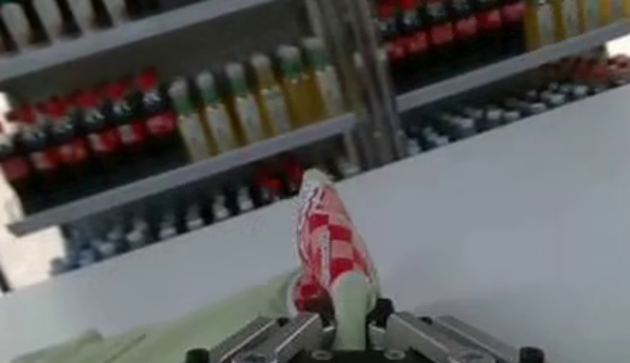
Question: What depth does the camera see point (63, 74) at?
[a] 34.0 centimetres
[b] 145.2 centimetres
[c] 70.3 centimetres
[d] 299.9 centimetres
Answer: b

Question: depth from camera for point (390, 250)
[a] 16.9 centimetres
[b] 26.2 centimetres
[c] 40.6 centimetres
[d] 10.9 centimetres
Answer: c

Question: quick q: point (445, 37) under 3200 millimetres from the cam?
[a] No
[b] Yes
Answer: b

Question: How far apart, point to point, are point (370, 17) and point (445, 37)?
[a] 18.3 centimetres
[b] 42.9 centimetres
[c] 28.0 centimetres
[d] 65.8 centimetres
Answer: c

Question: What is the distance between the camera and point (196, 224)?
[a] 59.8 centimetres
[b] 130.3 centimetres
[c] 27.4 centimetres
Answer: b

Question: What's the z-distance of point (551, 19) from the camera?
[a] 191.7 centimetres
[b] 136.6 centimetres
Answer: b

